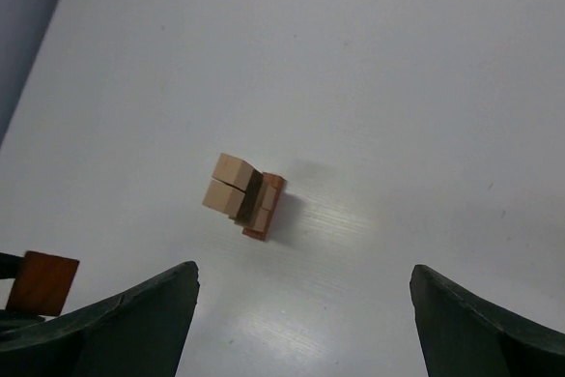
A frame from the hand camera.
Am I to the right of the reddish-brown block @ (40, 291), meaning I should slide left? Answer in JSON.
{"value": true}
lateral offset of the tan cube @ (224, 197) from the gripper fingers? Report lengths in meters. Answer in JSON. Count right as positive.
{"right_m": -0.096}
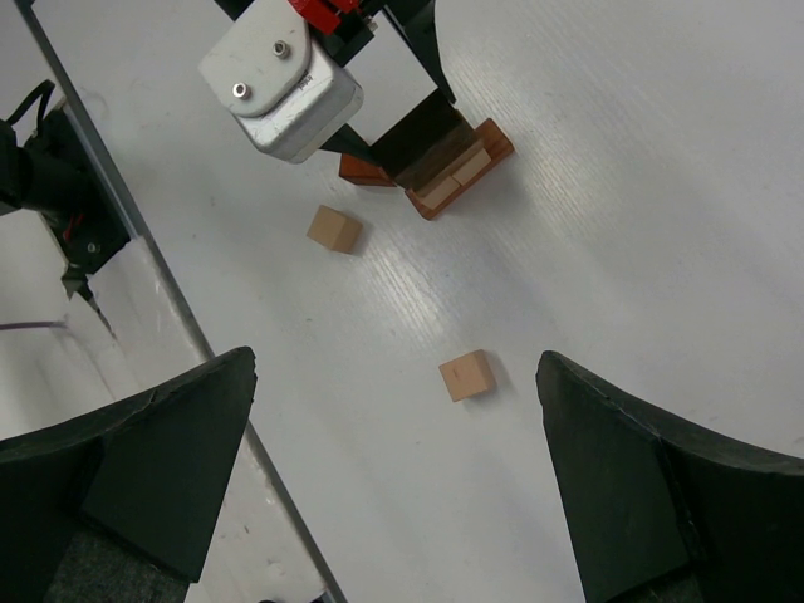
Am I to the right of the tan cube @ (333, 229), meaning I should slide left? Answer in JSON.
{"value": true}
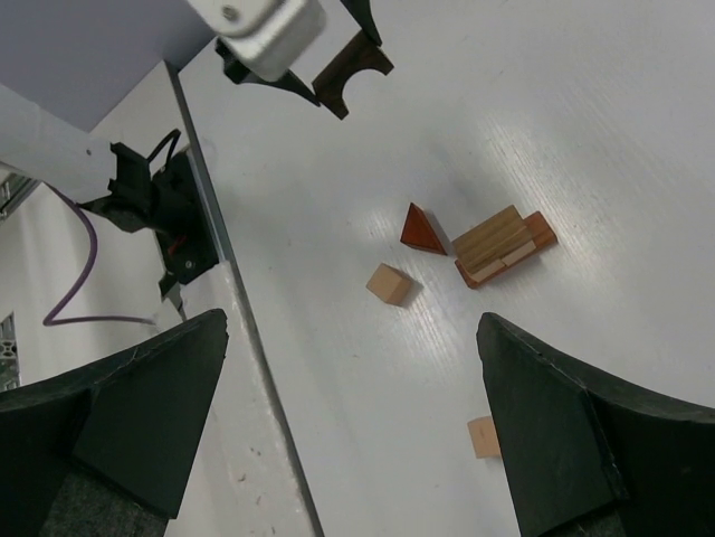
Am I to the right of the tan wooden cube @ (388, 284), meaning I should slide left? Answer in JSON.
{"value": false}
